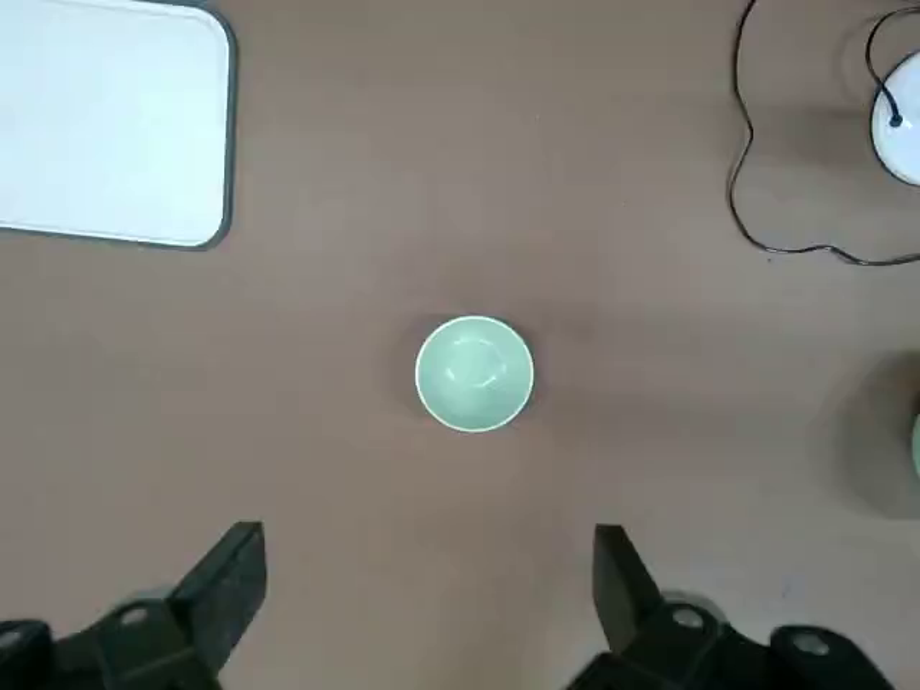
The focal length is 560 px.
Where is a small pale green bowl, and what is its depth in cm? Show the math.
Pixel: (475, 365)
Endpoints: (416, 374), (534, 374)
Apparent span = 534 - 416 = 118 px
Real span ≈ 12.3 cm
Depth = focal length * real span / apparent span = 560 * 12.3 / 118 = 58.4 cm
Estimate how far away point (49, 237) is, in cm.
60.1
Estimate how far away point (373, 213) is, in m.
0.595
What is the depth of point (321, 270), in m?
0.605
